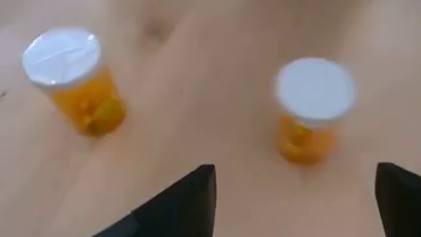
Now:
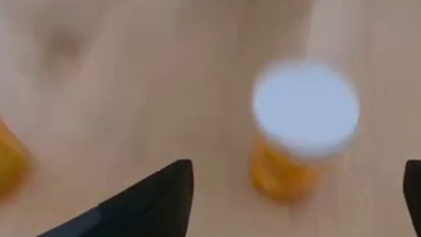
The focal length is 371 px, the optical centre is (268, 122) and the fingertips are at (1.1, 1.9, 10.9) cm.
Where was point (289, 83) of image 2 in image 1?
[303, 74]
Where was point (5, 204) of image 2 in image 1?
[108, 135]
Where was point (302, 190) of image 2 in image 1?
[311, 157]
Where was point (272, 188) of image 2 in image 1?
[289, 153]
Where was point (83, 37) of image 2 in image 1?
[171, 23]
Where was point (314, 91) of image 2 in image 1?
[320, 81]
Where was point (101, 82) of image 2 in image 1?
[180, 58]
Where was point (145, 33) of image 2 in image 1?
[216, 25]
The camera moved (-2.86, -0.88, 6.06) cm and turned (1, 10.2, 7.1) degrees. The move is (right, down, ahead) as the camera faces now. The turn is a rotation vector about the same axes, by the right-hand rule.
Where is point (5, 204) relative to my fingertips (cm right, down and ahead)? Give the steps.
In image 1: (108, 135)
Lens distortion: small
Without the rotation = (108, 135) rotated by (-1, -10.2, -7.1) degrees = (26, 169)
Shift in y = 169 - 204 = -35 px
Pixels from centre = 169 - 122 = 47 px
Depth = (focal length · move down - pixels from centre · move ahead) / shift = (371 · (-0.88) - 47 · 6.06) / (-35) = (-326.48 - 284.82) / (-35) = -611.3 / (-35) = 17.5 cm
Right of the camera ≈ -12.6 cm
Down from the camera ≈ 3.9 cm
Offset = (right, down, depth) - fingertips = (-12.6, 3.9, 17.5) - (1.1, 1.9, 10.9) = (-13.7, 2.0, 6.6) cm
Is that point where the fingertips would close? no
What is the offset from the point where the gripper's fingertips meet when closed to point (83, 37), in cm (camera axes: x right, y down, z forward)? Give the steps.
In image 1: (171, 23)
Lens distortion: small
Without the rotation = (171, 23) rotated by (-1, -10.2, -7.1) degrees = (85, 41)
Shift in y = 41 - 37 = 4 px, too small to triangulate
Estimated depth ≈ 24.3 cm
Right of the camera = (x - centre x) · depth / focal length = (83 - 268) · 24.3 / 371 = -12.1 cm
Down from the camera = (y - centre y) · depth / focal length = (37 - 122) · 24.3 / 371 = -5.6 cm
Offset = (right, down, depth) - fingertips = (-12.1, -5.6, 24.3) - (1.1, 1.9, 10.9) = (-13.2, -7.5, 13.4) cm
Is that point where the fingertips would close? no
